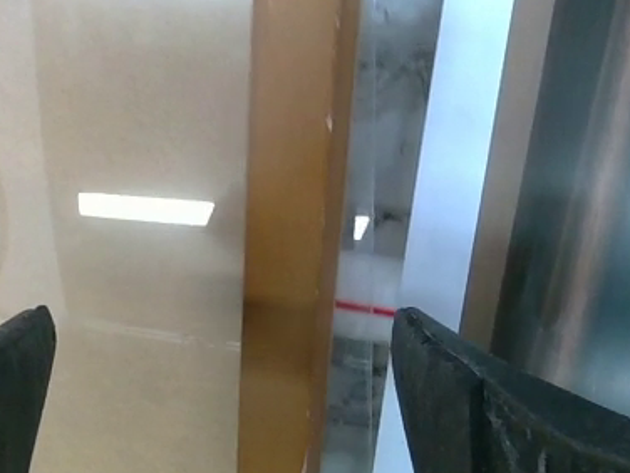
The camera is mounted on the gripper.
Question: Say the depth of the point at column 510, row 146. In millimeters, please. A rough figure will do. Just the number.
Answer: 161

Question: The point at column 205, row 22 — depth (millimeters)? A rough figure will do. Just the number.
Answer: 168

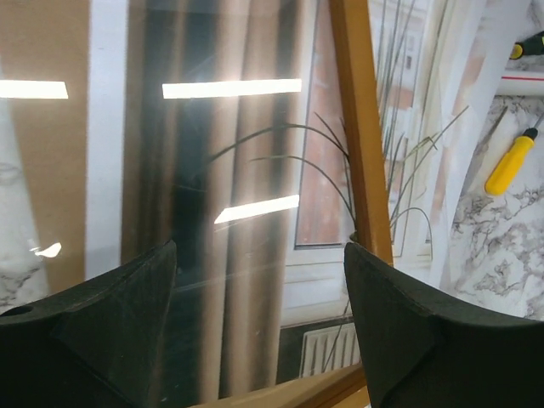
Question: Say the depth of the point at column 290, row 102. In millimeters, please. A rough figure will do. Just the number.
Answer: 219

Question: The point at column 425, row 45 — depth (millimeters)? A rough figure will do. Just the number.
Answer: 289

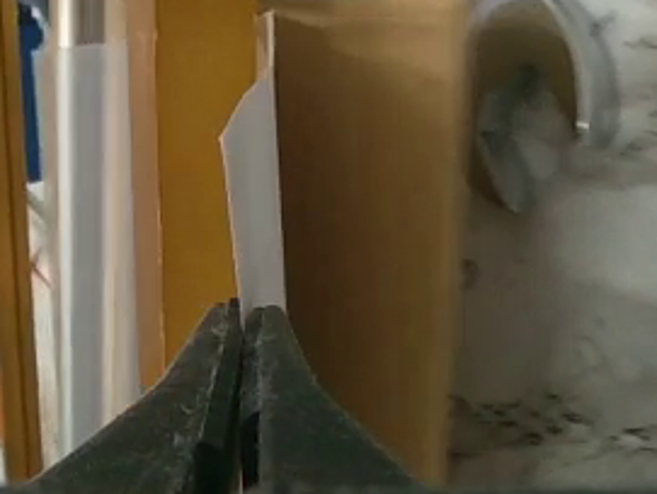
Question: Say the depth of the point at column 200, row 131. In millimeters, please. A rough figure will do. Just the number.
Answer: 193

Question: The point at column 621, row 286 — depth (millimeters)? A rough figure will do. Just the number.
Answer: 184

